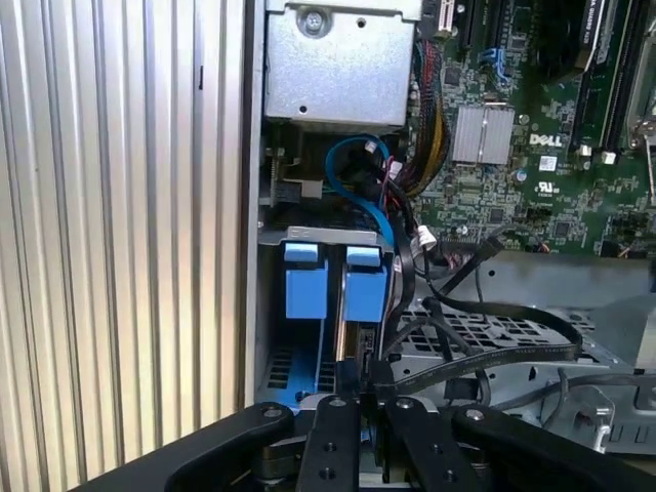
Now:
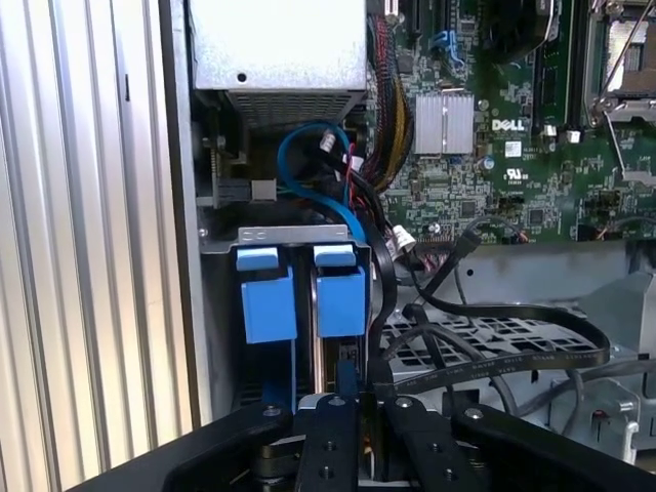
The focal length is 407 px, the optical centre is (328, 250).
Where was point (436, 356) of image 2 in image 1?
[444, 346]
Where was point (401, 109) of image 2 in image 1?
[439, 128]
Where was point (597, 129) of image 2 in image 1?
[635, 151]
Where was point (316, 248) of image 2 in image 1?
[349, 249]
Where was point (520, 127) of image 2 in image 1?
[557, 143]
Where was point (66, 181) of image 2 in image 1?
[144, 157]
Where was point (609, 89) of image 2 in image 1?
[653, 113]
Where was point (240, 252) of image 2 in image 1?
[288, 246]
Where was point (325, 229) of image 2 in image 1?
[358, 234]
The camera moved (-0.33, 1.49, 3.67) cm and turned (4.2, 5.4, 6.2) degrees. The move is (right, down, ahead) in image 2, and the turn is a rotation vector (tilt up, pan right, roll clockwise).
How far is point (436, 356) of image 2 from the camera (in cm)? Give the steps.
In image 1: (444, 346)
Lens distortion: small
Without the rotation = (444, 346) rotated by (-4.2, -5.4, -6.2) degrees = (416, 364)
Parallax in x = 416 − 436 = -20 px
Pixels from centre = 416 − 328 = 88 px
Depth = (focal length × move right − pixels from centre × move ahead) / parallax = (407 × (-0.33) − 88 × 3.67) / (-20) = (-134.31 − 322.96) / (-20) = -457.27 / (-20) = 22.9 cm
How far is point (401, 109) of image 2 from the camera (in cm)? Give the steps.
In image 1: (439, 128)
Lens distortion: small
Without the rotation = (439, 128) rotated by (-4.2, -5.4, -6.2) degrees = (385, 153)
Parallax in y = 153 − 109 = 44 px
Pixels from centre = 153 − 250 = -97 px
Depth = (focal length × move down − pixels from centre × move ahead) / parallax = (407 × 1.49 − (-97) × 3.67) / 44 = (606.43 − (-355.99)) / 44 = 962.42 / 44 = 21.9 cm
